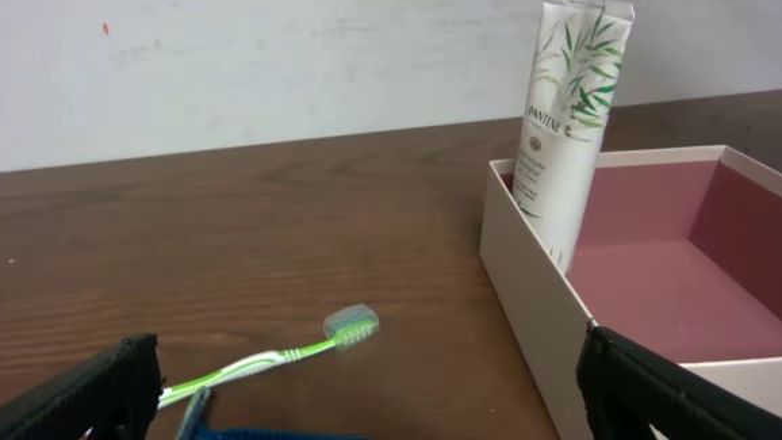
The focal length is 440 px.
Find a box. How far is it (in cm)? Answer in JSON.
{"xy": [677, 278], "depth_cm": 35.0}
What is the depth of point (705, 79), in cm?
66.8
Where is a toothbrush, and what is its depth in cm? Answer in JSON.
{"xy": [352, 324], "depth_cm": 31.7}
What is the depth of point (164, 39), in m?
0.530
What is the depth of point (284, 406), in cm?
27.4
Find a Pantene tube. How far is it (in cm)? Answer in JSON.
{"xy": [583, 31], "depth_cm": 24.5}
